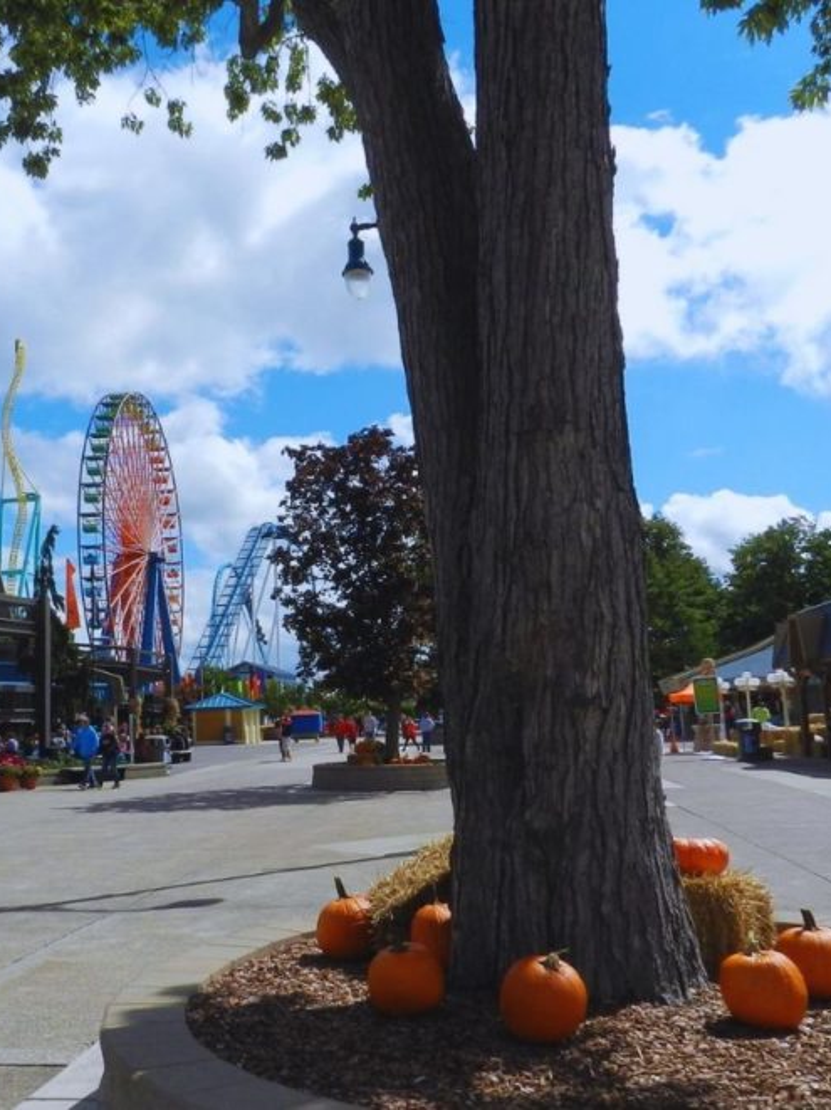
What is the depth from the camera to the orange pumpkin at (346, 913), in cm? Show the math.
Opposite edges: (341, 877), (341, 960)
Actual size across the view ≈ 39.0 cm
Apparent size = 960 - 877 = 83 px
Focal length ≈ 1240 px
Depth = focal length · actual size / apparent size = 1240 · 39.0 / 83 = 582.7 cm
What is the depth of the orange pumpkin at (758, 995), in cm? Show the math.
Opposite edges: (719, 991), (808, 991)
Actual size across the view ≈ 31.0 cm
Apparent size = 808 - 719 = 89 px
Depth = focal length · actual size / apparent size = 1240 · 31.0 / 89 = 431.9 cm
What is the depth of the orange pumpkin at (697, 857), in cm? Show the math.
Opposite edges: (674, 856), (730, 856)
Actual size across the view ≈ 27.2 cm
Apparent size = 730 - 674 = 56 px
Depth = focal length · actual size / apparent size = 1240 · 27.2 / 56 = 602.3 cm
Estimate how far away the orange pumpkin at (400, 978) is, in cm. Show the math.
Opposite edges: (366, 978), (444, 978)
Actual size across the view ≈ 29.5 cm
Apparent size = 444 - 366 = 78 px
Depth = focal length · actual size / apparent size = 1240 · 29.5 / 78 = 469.0 cm
